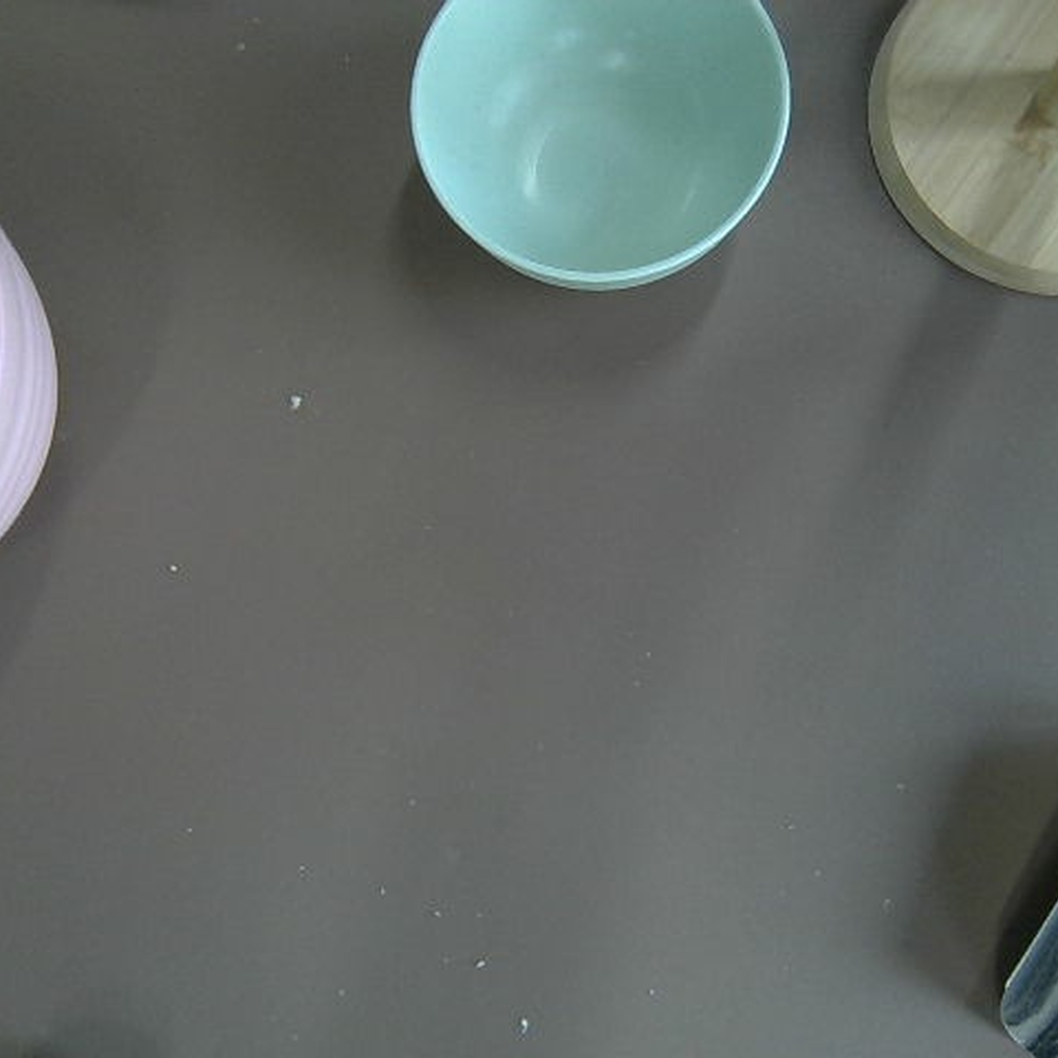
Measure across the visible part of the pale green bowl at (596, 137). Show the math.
Physical size ≈ 12.9 cm
Edge pixels: (415, 144), (781, 144)
Apparent size = 781 − 415 = 366 px
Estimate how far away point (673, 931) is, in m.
0.379
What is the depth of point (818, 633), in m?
0.390
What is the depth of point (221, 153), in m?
0.427
